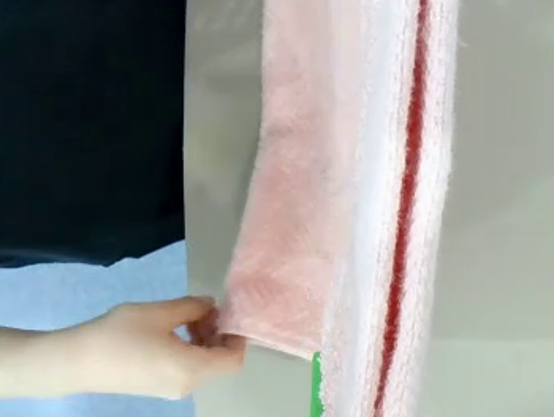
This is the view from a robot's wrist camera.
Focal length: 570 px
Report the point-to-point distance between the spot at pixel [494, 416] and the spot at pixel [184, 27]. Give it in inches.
approx 20.0 in
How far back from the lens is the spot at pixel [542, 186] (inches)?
Looks like 17.2 in.
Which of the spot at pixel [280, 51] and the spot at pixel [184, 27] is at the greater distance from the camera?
The spot at pixel [184, 27] is deeper.
